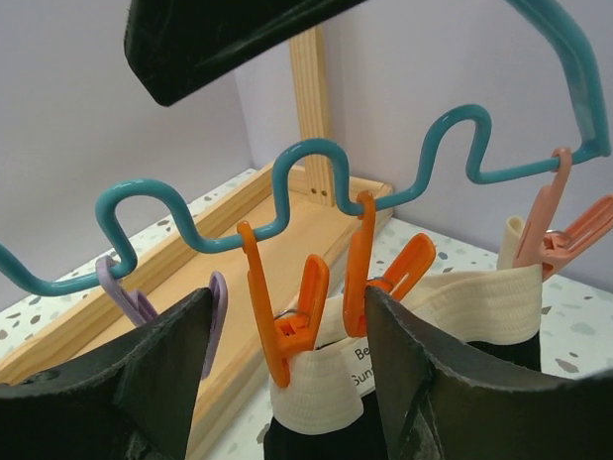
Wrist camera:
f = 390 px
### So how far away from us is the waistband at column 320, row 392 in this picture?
155 millimetres from the camera.

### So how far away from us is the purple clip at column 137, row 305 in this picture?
133 millimetres from the camera.

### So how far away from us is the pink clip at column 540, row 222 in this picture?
165 millimetres from the camera.

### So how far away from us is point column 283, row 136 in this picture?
710 millimetres from the camera.

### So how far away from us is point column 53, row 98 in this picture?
510 millimetres from the camera.

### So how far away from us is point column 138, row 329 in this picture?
104 millimetres from the camera.

